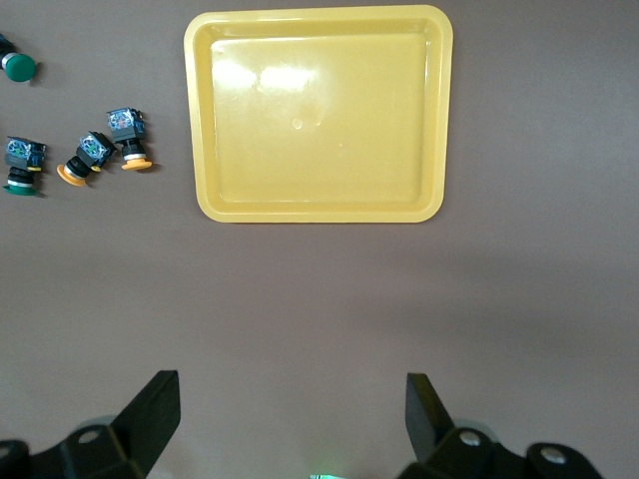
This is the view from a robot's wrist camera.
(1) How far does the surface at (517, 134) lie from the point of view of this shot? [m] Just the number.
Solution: 0.511
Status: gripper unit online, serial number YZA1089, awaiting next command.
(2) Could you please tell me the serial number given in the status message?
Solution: The serial number is YZA1089.
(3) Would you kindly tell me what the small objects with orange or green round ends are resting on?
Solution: On the grey surface
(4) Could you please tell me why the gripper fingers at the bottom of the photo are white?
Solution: The gripper fingers are actually black, not white.
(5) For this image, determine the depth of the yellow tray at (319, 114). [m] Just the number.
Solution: 0.523
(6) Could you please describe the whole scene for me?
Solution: An empty yellow tray with rounded corners lies on a plain grey surface. To its left are several small dark objects with patterned blue ends and green or orange round ends. Two black gripper fingers reach in from the bottom of the view.
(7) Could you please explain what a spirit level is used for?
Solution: A spirit level is used to check whether a surface is perfectly horizontal or vertical.
